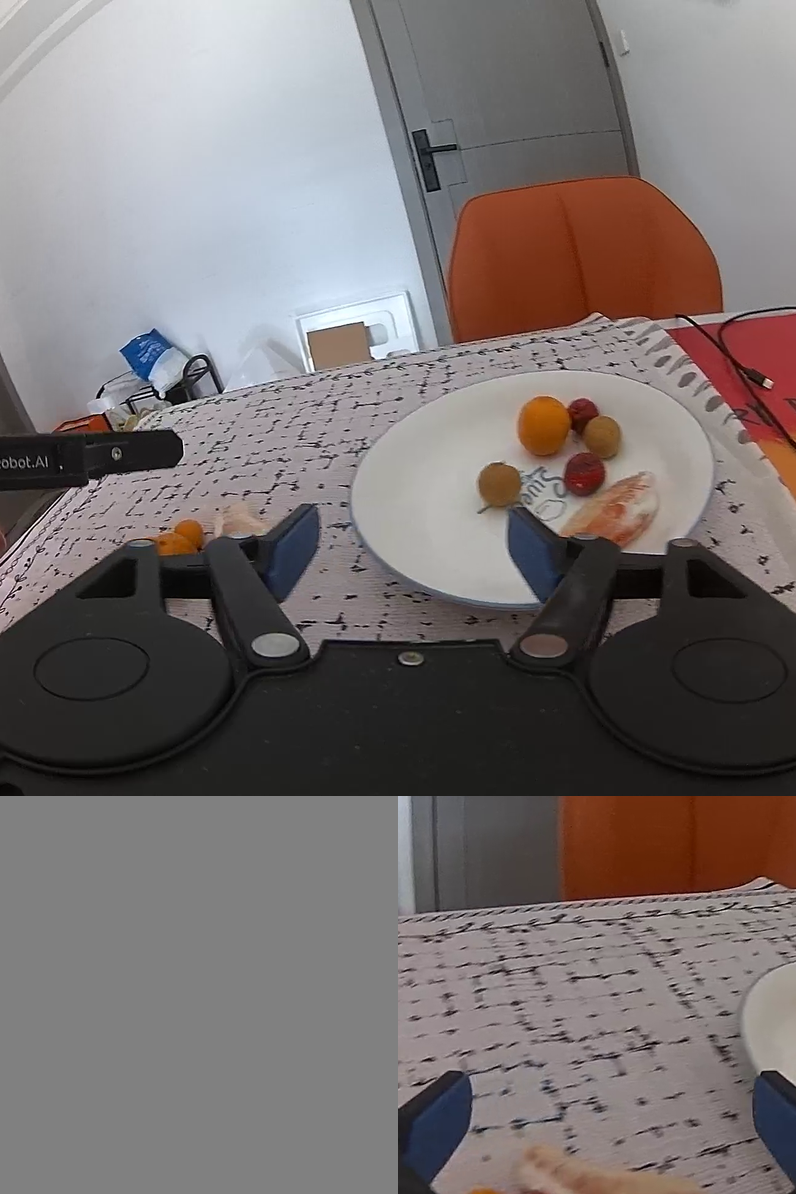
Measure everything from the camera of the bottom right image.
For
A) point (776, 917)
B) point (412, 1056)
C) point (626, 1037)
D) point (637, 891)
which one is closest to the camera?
point (412, 1056)

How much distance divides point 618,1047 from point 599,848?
0.400 m

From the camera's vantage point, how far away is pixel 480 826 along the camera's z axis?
161.2 centimetres

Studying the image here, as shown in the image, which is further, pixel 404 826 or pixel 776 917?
pixel 404 826

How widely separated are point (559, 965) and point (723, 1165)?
194 millimetres

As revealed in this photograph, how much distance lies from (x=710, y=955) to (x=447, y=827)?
1349 millimetres

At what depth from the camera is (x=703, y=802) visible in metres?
0.802

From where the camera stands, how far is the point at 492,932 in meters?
0.444

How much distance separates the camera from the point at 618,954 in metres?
0.425

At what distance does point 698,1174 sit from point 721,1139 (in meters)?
0.027

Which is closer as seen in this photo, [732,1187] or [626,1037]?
[732,1187]

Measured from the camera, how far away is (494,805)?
5.225ft

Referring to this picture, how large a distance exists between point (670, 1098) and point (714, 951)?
16.9cm

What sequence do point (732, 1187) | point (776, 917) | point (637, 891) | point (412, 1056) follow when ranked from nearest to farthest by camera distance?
point (732, 1187), point (412, 1056), point (776, 917), point (637, 891)

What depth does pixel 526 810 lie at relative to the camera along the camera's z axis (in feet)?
5.357

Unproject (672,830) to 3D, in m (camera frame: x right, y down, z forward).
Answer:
(0.108, -0.234, 0.779)

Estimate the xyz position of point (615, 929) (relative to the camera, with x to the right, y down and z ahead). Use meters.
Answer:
(0.015, -0.054, 0.466)

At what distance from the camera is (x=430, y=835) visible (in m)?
1.579

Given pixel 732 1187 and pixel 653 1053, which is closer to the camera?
pixel 732 1187

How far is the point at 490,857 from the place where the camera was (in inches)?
65.84

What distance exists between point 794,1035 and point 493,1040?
185mm

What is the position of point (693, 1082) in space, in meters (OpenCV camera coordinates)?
(0.055, 0.050, 0.317)

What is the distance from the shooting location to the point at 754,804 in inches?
32.12
